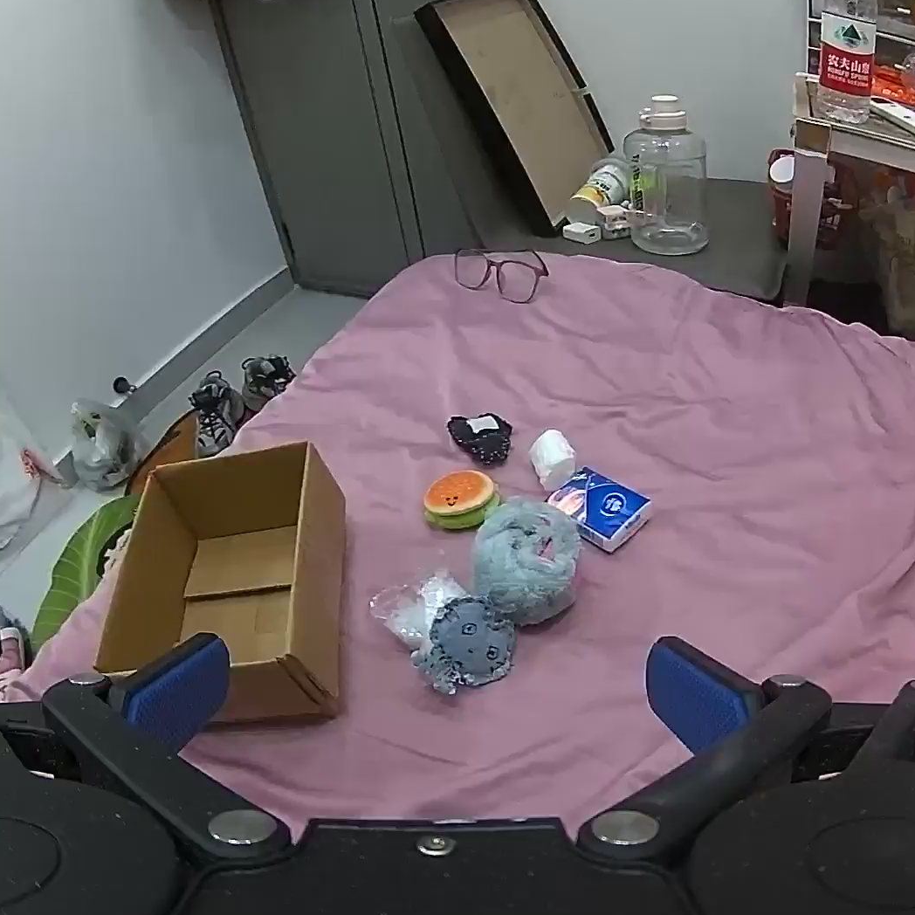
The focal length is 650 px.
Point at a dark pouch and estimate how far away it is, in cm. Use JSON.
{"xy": [482, 435], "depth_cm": 59.9}
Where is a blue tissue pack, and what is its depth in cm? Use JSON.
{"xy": [608, 512], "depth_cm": 49.5}
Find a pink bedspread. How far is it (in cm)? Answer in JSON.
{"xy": [766, 449], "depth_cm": 53.5}
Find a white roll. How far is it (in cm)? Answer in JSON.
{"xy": [551, 451], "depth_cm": 54.9}
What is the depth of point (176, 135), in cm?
141.2
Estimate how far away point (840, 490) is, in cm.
48.4
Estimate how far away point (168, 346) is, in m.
1.618
